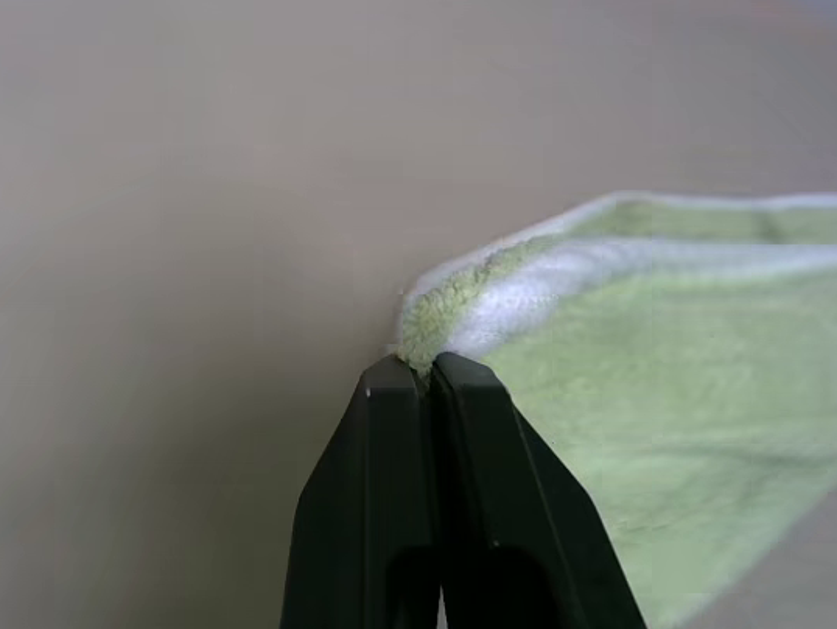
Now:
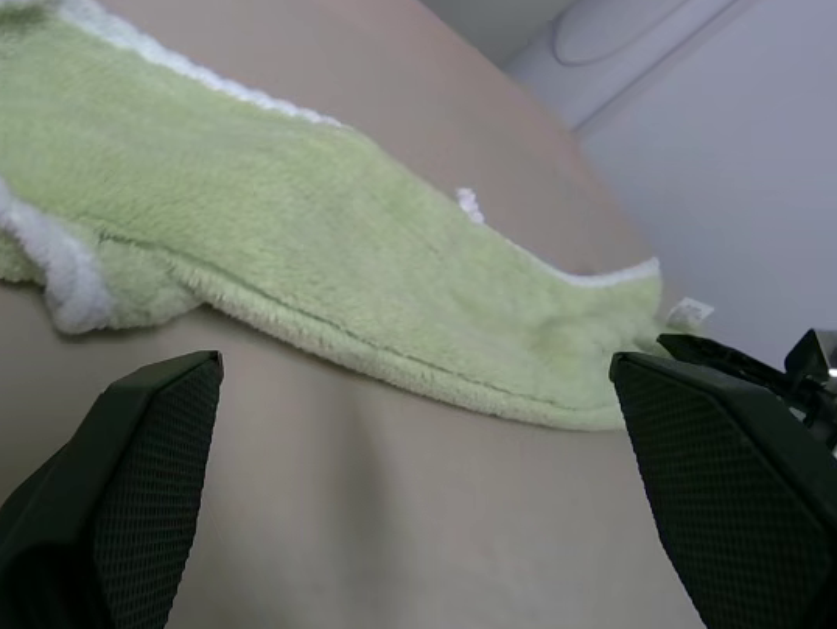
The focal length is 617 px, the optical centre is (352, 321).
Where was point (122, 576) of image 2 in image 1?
on the gripper
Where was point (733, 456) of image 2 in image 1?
on the gripper
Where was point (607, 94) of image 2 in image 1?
out of view
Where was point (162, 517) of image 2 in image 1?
on the gripper
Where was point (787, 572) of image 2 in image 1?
on the gripper
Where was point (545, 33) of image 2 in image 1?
out of view
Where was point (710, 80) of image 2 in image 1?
out of view
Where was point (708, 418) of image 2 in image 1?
on the gripper
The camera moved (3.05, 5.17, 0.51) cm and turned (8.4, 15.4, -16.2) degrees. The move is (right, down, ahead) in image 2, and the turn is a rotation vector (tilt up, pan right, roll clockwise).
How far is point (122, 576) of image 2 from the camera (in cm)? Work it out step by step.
In image 1: it moves with the camera, so can't triangulate
Estimated depth ~ 6.5 cm
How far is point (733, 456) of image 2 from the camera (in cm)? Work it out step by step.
In image 1: it moves with the camera, so can't triangulate
Estimated depth ~ 7.1 cm
